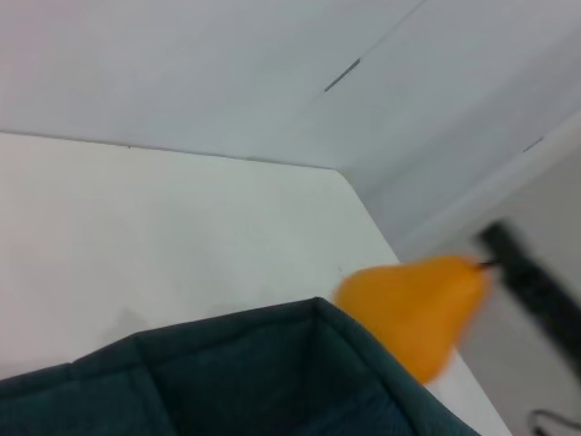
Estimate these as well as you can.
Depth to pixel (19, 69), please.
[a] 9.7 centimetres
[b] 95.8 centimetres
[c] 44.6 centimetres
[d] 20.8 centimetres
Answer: c
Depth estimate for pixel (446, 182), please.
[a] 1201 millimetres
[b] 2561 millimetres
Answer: a
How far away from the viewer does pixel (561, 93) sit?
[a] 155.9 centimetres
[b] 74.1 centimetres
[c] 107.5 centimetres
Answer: c
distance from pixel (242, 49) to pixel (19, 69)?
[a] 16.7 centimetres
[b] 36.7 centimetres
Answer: a
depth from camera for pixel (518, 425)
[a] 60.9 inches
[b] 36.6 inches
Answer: a
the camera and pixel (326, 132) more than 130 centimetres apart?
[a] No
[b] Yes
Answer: a
